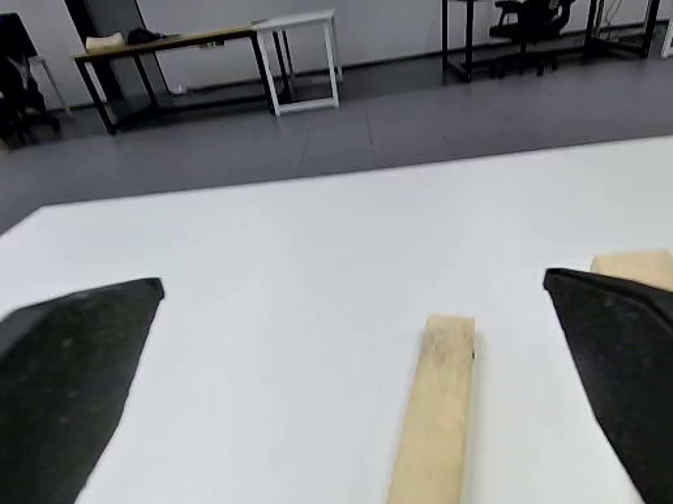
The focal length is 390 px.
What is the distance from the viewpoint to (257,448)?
21.6 cm

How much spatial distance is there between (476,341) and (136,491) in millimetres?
215

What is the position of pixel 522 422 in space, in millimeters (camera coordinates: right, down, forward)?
(95, 88, 203)

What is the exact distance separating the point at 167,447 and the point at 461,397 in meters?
0.169

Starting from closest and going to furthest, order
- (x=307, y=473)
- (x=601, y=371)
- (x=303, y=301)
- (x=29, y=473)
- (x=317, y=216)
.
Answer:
(x=29, y=473) → (x=601, y=371) → (x=307, y=473) → (x=303, y=301) → (x=317, y=216)

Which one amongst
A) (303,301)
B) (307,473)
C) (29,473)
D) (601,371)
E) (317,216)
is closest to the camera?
(29,473)

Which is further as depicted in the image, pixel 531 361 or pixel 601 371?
pixel 531 361

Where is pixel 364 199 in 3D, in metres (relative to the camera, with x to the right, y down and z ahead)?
(0.032, -0.059, 0.454)

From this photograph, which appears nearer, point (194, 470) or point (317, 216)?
point (194, 470)

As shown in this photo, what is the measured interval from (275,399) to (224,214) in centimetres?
29.6

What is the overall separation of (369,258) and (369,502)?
20.5cm

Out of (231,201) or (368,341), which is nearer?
(368,341)

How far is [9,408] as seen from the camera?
0.051m

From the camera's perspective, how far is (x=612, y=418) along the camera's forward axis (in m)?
0.077

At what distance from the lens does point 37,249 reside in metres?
0.487

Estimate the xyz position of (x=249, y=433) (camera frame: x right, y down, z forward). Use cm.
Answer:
(-5.1, 10.6, 22.4)

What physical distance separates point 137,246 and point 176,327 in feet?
0.604

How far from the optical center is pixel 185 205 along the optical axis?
527mm

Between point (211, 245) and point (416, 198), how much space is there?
22.8cm

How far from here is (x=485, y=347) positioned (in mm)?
248

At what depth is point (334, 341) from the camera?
276 millimetres

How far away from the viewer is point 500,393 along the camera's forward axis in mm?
217

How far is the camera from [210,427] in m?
0.232
